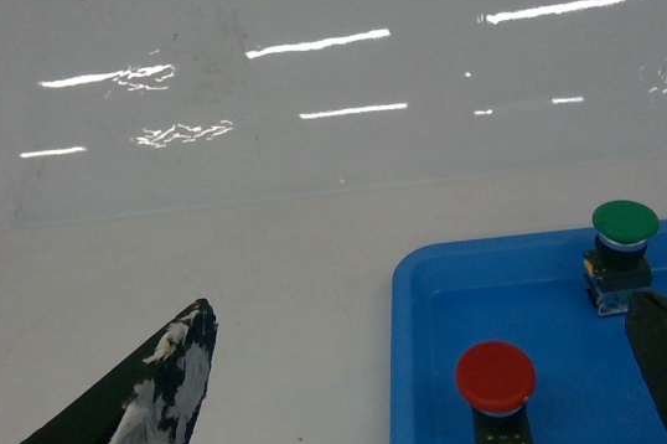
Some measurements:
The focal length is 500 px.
To point the jaws dead-on at the red button @ [494, 376], how much should they move horizontally and vertically in the gripper frame, in centimetres? 4.7 centimetres right, then 12.3 centimetres down
sideways offset the green button @ [624, 220] vs gripper
Answer in centimetres. 14.6 centimetres right
Along the gripper's pointing direction, how far is the fingertip plane from the green button @ [624, 220], in centimetres? 18.4 centimetres
